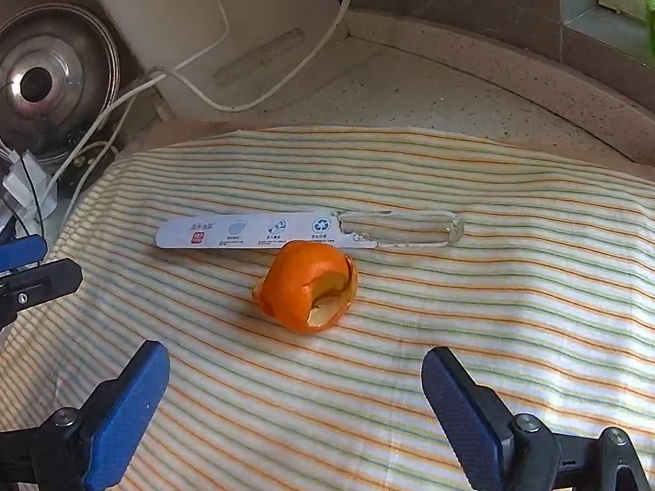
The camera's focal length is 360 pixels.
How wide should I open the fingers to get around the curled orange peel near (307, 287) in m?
0.046 meters
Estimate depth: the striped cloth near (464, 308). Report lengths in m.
0.167 meters
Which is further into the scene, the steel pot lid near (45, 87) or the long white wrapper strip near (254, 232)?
the steel pot lid
